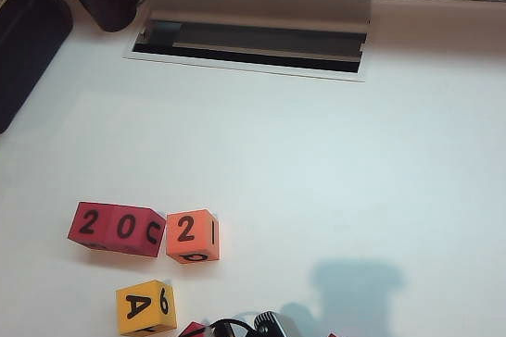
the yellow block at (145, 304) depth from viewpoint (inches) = 19
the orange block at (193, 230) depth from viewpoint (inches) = 20
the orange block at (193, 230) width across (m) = 0.06
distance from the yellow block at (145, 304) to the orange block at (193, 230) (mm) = 98
